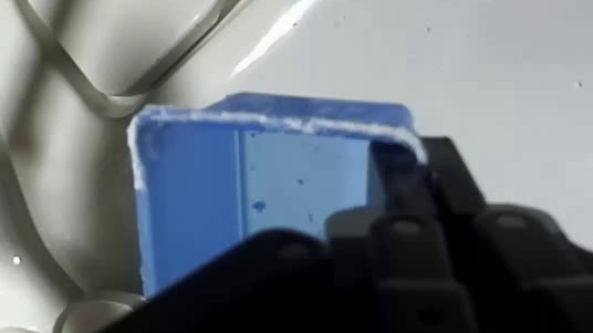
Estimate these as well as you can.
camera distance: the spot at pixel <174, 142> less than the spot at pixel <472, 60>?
yes
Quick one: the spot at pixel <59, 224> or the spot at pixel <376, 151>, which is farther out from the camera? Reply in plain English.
Farther: the spot at pixel <59, 224>
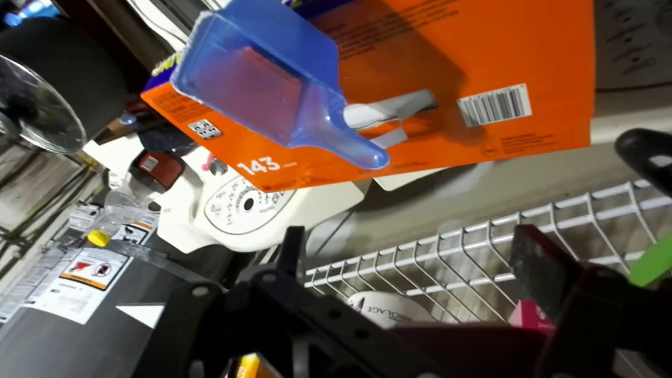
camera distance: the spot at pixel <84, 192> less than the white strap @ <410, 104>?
no
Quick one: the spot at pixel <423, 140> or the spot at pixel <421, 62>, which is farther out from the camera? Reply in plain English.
Farther: the spot at pixel <423, 140>
